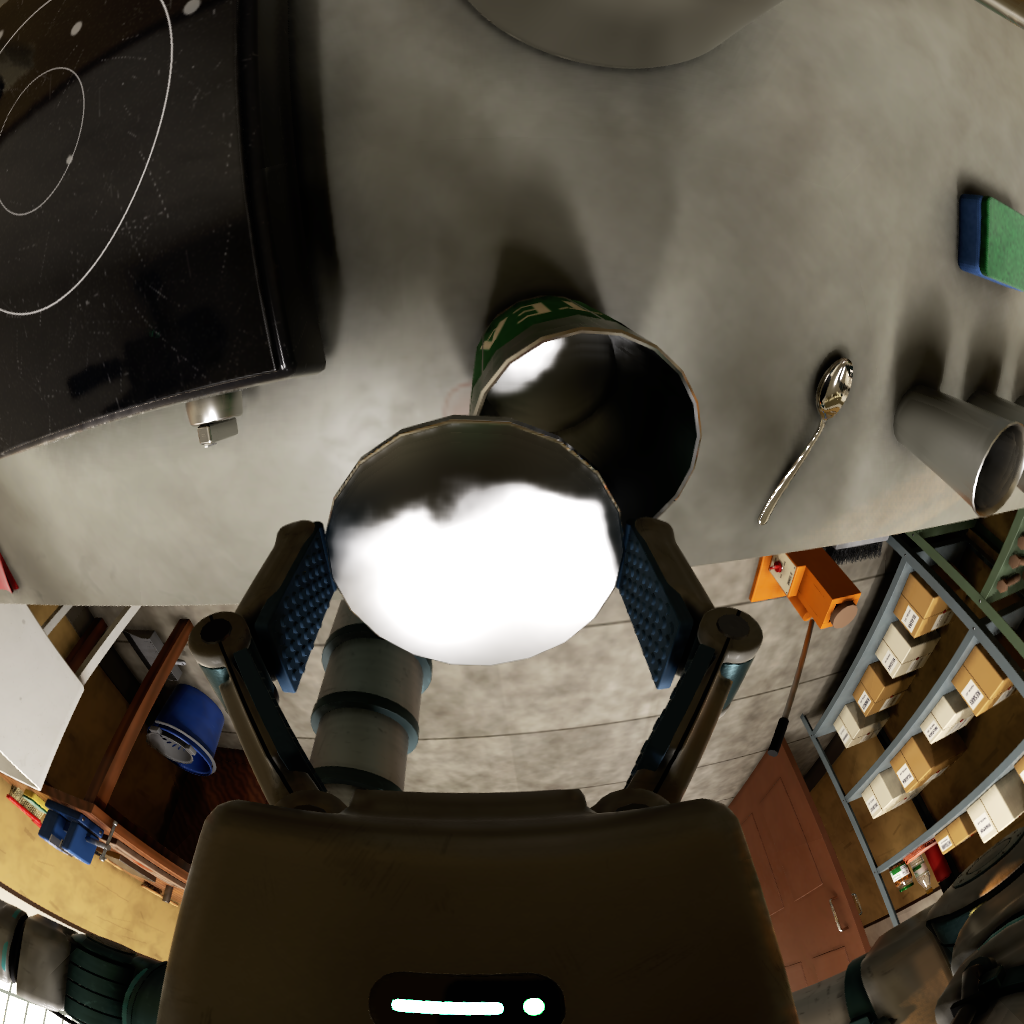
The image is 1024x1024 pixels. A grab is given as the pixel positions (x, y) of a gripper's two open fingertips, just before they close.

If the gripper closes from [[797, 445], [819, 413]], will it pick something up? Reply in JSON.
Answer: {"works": false, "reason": "too_narrow"}

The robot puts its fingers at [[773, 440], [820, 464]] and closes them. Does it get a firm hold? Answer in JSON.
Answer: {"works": true}

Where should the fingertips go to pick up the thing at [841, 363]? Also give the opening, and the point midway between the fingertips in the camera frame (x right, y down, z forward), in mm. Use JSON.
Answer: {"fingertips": [[788, 419], [832, 434]], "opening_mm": 45, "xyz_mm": [210, -60, 286]}

